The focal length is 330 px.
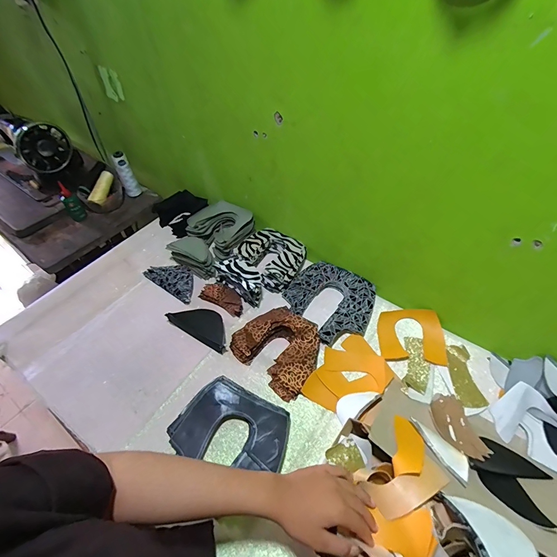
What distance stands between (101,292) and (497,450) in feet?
2.857

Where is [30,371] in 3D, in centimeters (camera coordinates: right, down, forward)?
(-51.2, 19.3, 67.8)

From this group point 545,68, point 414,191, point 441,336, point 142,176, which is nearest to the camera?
point 545,68

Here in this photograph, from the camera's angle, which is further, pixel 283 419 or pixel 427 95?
pixel 283 419

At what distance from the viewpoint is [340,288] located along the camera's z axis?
76.6cm

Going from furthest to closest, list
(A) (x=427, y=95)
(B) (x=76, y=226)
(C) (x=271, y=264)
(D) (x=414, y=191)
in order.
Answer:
1. (B) (x=76, y=226)
2. (C) (x=271, y=264)
3. (D) (x=414, y=191)
4. (A) (x=427, y=95)

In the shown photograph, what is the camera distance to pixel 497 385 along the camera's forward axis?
62.7 cm

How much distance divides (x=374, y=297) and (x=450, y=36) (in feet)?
1.575

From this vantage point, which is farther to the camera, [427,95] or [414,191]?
[414,191]

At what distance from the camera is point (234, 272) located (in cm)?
74.2

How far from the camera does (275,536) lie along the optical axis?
0.498 m

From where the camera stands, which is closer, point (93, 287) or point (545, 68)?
point (545, 68)

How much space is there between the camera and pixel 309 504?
15.14 inches

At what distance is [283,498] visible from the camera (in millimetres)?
383

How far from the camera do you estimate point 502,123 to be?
0.417 m

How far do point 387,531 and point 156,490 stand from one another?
30.2 cm

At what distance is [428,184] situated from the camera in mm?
523

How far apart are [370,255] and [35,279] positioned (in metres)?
1.683

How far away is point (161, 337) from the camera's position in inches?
28.17

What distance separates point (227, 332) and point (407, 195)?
0.447 meters

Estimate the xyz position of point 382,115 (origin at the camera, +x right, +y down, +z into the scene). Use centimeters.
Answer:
(16.5, -25.8, 51.9)

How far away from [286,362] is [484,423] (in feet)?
1.191

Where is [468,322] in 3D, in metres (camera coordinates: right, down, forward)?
(0.391, 0.090, 0.674)
